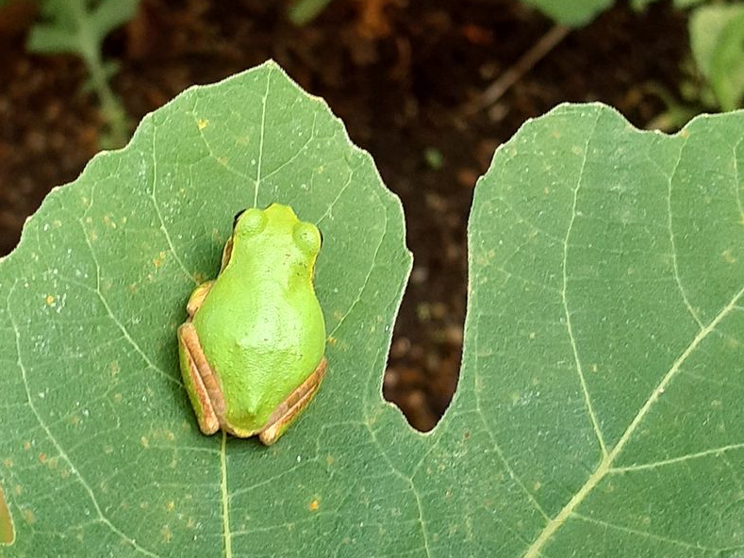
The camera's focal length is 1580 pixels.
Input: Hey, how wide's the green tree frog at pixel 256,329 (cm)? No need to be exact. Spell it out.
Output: Two centimetres
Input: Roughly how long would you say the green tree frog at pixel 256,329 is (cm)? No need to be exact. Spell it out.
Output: Four centimetres
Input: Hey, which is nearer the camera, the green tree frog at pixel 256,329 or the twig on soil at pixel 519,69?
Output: The green tree frog
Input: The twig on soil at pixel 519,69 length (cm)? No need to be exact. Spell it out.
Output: Four centimetres
